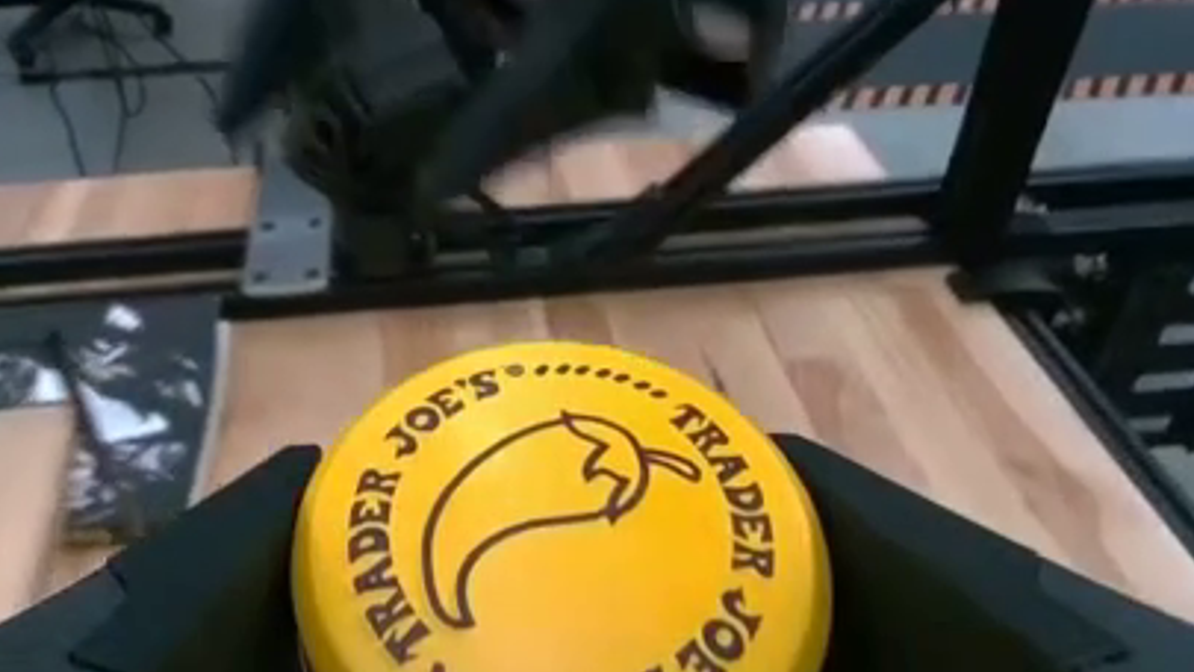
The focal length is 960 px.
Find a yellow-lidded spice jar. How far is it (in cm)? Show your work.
Pixel: (561, 561)
Edges: (293, 589), (829, 589)
Size in pixels = 829 - 293 = 536 px
Actual size ≈ 4.6 cm
Depth = focal length × actual size / size in pixels = 960 × 4.6 / 536 = 8.2 cm
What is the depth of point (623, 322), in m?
0.566
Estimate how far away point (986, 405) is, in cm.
50.3
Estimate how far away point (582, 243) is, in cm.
57.5
